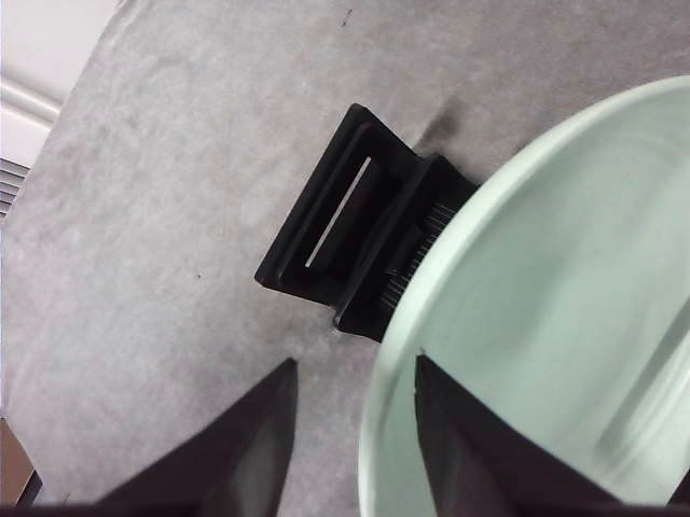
The fingertips would draw even with the pale green plate at (547, 298) after a forward move of 0.04 m.
From the hand's current position, the pale green plate at (547, 298) is to the right.
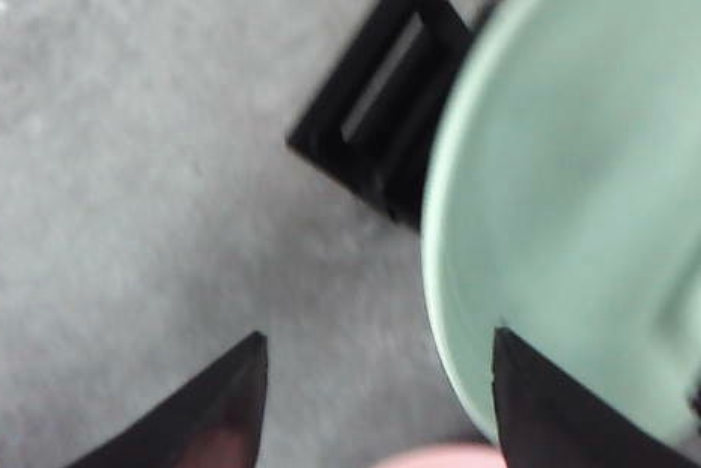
The fingertips would draw even with the pale green plate at (643, 131) after a forward move of 0.13 m.
From the hand's current position, the pale green plate at (643, 131) is to the right.
